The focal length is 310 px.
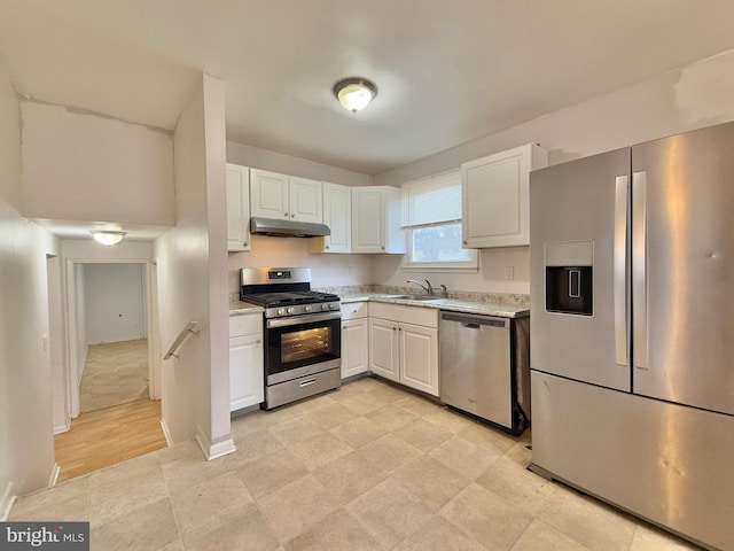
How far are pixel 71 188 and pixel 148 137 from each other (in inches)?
27.8

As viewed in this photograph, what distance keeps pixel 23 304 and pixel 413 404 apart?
9.86ft

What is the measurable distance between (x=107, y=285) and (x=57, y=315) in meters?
4.80

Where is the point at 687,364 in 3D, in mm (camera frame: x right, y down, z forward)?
(1427, 396, 1376)

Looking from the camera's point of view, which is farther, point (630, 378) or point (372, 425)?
point (372, 425)

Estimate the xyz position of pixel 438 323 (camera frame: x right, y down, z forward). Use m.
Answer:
(0.64, 0.42, 2.74)

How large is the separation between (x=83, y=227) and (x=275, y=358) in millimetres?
2056

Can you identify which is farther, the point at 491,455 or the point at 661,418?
the point at 491,455

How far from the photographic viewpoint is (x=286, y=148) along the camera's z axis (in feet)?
10.9

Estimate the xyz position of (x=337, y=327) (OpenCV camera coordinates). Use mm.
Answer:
(-295, 526, 3115)

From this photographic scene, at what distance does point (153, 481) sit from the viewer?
5.95ft

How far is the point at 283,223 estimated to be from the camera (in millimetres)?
3020

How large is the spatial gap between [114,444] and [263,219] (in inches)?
116

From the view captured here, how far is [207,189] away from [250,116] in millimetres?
1006

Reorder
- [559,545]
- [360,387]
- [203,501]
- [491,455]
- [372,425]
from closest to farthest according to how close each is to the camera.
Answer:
[559,545] < [203,501] < [491,455] < [372,425] < [360,387]

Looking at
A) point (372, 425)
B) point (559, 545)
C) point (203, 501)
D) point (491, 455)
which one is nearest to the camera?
point (559, 545)

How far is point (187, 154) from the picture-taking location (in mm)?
2348

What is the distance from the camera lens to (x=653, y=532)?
147 centimetres

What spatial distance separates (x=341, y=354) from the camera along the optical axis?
3.15 meters

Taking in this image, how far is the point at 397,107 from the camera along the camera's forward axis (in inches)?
96.6

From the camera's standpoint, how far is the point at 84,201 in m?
2.38

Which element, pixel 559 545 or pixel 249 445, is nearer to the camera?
pixel 559 545

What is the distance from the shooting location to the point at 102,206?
244 centimetres
